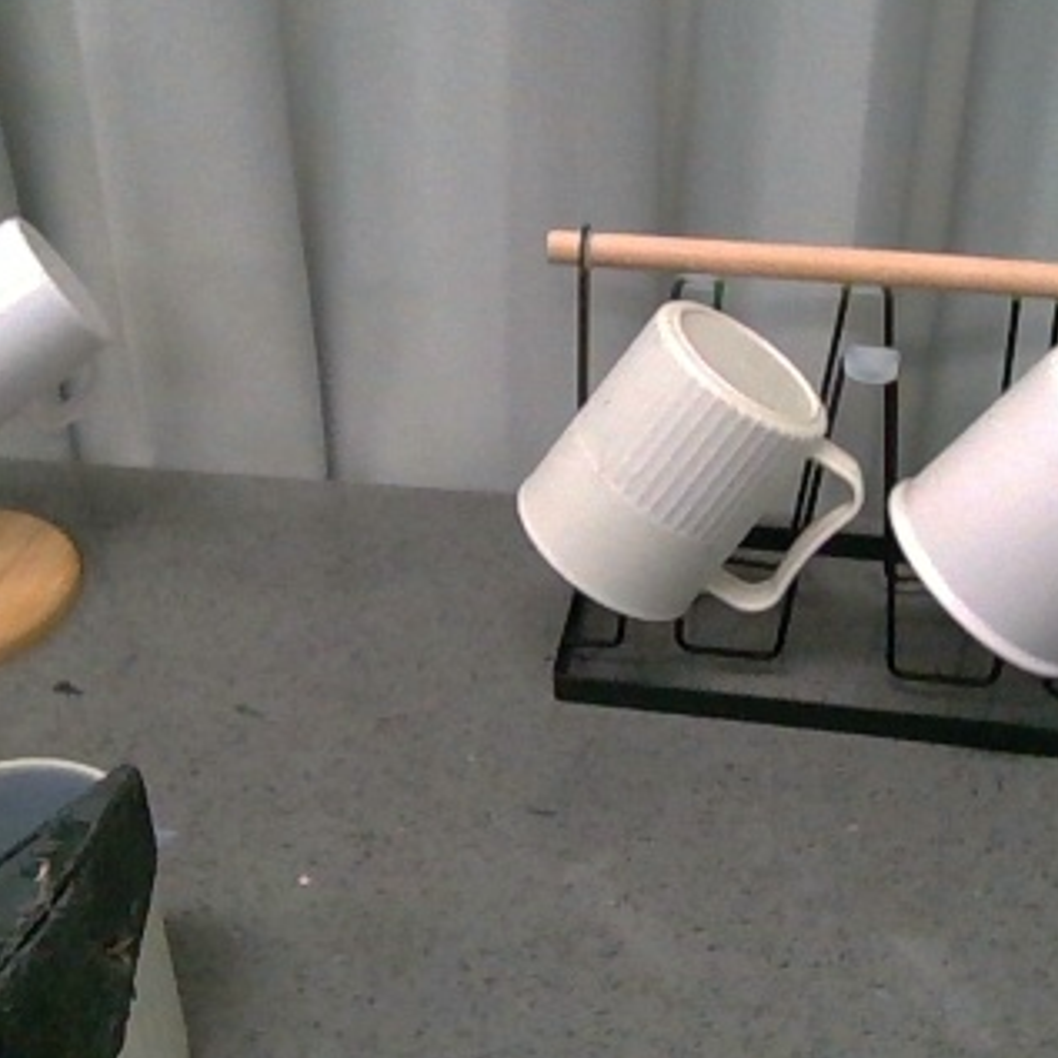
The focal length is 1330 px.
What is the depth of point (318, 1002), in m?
0.421
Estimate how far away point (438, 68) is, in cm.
58.4
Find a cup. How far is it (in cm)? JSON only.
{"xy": [692, 435], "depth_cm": 46.4}
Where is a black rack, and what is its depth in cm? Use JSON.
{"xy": [856, 652], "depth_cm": 57.1}
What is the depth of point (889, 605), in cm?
55.9
